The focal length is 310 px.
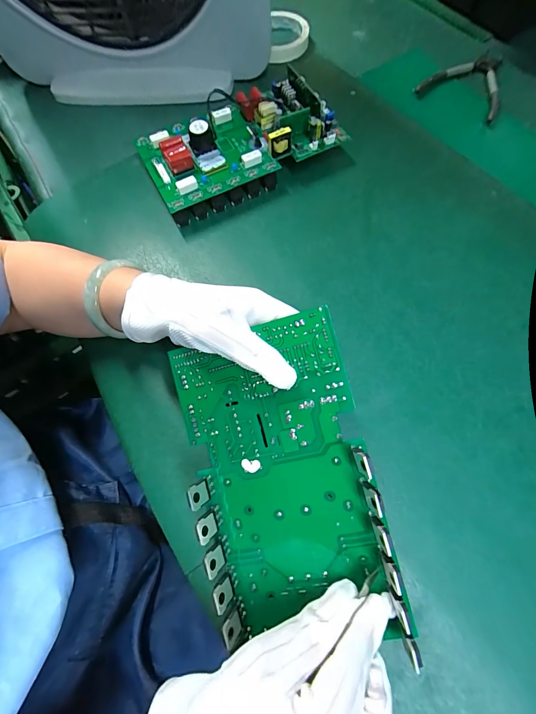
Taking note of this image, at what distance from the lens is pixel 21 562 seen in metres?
0.234

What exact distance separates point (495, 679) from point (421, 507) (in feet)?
0.393

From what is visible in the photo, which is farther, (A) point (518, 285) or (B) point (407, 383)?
(A) point (518, 285)

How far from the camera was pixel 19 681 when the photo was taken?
0.202 meters

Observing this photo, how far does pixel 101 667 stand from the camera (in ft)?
1.000

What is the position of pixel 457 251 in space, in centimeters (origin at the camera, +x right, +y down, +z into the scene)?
(21.8, -12.1, 35.9)

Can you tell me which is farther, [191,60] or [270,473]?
[191,60]

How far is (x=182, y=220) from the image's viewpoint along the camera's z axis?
0.359 metres

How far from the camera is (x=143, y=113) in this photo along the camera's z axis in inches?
17.12

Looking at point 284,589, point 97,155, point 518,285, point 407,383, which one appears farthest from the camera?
point 97,155

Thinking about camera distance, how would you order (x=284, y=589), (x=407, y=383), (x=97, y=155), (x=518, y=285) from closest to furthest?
(x=284, y=589)
(x=407, y=383)
(x=518, y=285)
(x=97, y=155)

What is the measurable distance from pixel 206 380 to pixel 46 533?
0.583ft

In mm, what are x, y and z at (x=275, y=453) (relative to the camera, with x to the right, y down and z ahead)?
(6, 71, 228)

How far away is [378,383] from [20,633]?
336 mm

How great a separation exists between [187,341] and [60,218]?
0.298m

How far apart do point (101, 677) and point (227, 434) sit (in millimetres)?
288

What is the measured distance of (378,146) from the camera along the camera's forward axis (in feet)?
1.384

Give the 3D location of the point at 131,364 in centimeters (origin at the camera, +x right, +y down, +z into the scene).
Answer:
(-13.7, 0.8, 31.5)

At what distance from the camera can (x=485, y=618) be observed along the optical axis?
9.45 inches

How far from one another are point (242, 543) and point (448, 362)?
0.250 meters

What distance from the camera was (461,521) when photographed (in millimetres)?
260

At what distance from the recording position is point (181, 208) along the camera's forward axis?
343 millimetres

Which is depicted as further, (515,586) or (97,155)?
(97,155)
